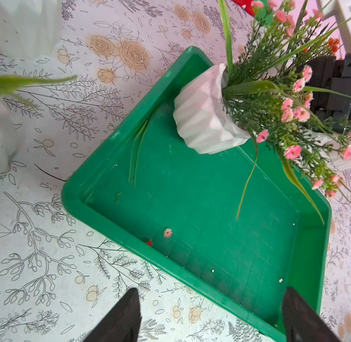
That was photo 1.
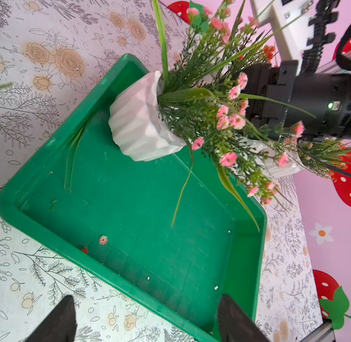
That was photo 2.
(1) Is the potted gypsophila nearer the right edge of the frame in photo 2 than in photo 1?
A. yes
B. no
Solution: B. no
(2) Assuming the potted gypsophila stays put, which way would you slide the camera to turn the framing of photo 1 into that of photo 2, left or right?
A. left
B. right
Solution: B. right
